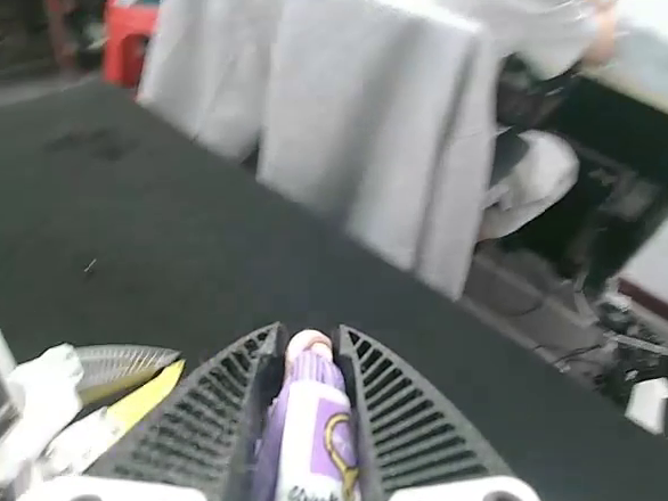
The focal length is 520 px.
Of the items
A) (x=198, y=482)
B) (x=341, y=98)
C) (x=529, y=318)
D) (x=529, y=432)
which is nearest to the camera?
(x=198, y=482)

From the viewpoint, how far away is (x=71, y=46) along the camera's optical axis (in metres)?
1.989

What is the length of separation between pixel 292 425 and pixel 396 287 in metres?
0.450

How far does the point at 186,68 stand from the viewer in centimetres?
74.7

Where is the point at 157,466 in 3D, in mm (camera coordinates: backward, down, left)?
(-83, 35, 28)

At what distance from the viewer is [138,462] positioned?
0.084 meters

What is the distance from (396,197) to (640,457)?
40.9 cm

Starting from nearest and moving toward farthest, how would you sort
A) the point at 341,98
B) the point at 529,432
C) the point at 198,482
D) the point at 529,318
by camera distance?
the point at 198,482, the point at 529,432, the point at 341,98, the point at 529,318

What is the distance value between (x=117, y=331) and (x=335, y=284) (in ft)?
0.697

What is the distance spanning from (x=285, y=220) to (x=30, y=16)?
1975 mm

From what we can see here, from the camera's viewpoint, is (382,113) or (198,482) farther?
(382,113)

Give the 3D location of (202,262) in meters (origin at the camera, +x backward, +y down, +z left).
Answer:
(-0.532, 0.012, 0.136)

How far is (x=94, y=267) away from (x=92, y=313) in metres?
0.057

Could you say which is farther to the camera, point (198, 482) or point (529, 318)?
point (529, 318)

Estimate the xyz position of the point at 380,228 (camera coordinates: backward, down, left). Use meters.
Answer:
(-0.743, -0.032, -0.067)

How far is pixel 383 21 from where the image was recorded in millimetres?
614

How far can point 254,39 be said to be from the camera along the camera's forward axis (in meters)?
0.697

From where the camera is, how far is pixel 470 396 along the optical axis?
1.579ft

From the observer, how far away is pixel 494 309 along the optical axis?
1.677 meters

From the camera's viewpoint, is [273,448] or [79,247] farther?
[79,247]

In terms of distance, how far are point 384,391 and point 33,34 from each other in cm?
242.4

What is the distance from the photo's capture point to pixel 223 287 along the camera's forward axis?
0.515 m

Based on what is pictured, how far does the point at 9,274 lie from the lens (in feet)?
1.588
